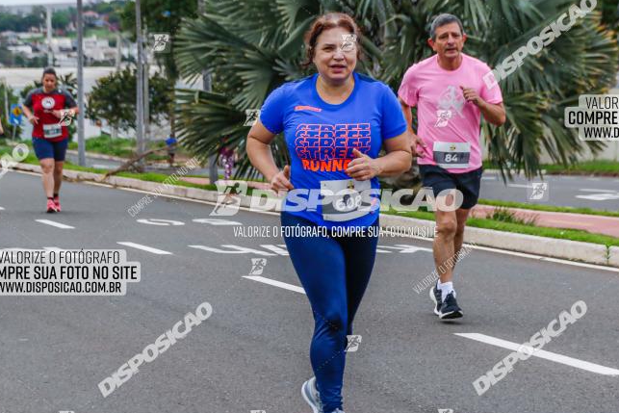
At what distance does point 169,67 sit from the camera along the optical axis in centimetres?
4646

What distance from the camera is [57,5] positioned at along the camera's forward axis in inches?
2448

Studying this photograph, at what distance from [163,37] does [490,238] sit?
10176mm

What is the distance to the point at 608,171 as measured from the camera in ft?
97.7

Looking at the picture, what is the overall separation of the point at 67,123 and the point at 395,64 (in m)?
4.70

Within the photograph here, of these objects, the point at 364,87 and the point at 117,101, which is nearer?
the point at 364,87

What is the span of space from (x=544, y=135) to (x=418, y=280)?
5.14m

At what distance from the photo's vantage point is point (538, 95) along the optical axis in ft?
44.0

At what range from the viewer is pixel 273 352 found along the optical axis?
6492mm

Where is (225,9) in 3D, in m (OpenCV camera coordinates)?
(-1.24, -2.93, 15.91)

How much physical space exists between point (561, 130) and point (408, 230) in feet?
7.94

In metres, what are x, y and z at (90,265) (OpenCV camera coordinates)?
(-2.05, 0.55, 10.03)

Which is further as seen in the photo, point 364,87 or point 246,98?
point 246,98

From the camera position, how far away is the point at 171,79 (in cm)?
4787

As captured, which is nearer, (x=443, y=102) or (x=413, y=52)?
(x=443, y=102)

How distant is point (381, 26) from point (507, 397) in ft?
34.8

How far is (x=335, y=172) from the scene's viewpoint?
4.65 meters

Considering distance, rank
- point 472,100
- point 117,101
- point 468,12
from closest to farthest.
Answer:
point 472,100 < point 468,12 < point 117,101

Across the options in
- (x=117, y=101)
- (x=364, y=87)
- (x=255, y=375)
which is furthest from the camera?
(x=117, y=101)

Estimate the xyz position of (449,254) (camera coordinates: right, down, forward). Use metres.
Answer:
(0.99, 0.34, 7.51)

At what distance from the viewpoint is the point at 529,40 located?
45.4ft

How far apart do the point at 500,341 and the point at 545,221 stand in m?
7.83

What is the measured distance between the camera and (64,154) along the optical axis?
15.2 m
